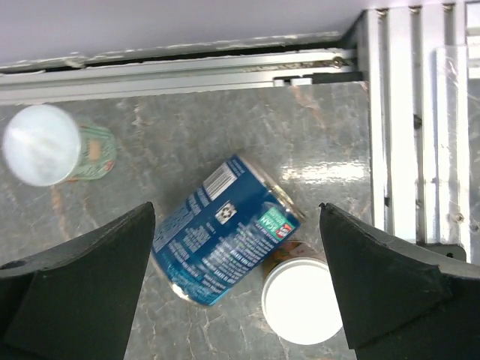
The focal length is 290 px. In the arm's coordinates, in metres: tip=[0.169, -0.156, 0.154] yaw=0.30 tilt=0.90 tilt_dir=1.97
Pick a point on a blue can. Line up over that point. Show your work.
Blue can: pixel (238, 217)
Where the gripper would land: (247, 204)
Gap right in the picture ≈ -0.007 m
Gap up in the picture ≈ -0.009 m
Picture right, in the arm's axes = (cos(yaw), sin(yaw)) = (cos(0.30), sin(0.30)) = (0.955, 0.296)
Picture up, in the arm's axes = (-sin(yaw), cos(yaw)) = (-0.296, 0.955)
Move = gap right × picture right + gap up × picture up = -0.007 × (0.955, 0.296) + (-0.009) × (-0.296, 0.955) = (-0.004, -0.011) m
New position = tip + move = (0.169, -0.156) + (-0.004, -0.011) = (0.165, -0.167) m
Length of the move = √((-0.004)² + (-0.011)²) = 0.012 m
Lined up already (within 0.02 m)? 0.012 < 0.02, so yes
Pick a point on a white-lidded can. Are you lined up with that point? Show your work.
White-lidded can: pixel (50, 148)
Where the gripper would land: (247, 204)
Gap right in the picture ≈ -0.164 m
Gap up in the picture ≈ 0.045 m
Picture right, in the arm's axes = (cos(yaw), sin(yaw)) = (cos(0.30), sin(0.30)) = (0.955, 0.296)
Picture up, in the arm's axes = (-sin(yaw), cos(yaw)) = (-0.296, 0.955)
Move = gap right × picture right + gap up × picture up = -0.164 × (0.955, 0.296) + 0.045 × (-0.296, 0.955) = (-0.170, -0.006) m
New position = tip + move = (0.169, -0.156) + (-0.170, -0.006) = (-0.001, -0.162) m
Length of the move = √((-0.170)² + (-0.006)²) = 0.170 m
Lined up (within 0.02 m)? 0.170 ≥ 0.02, so no
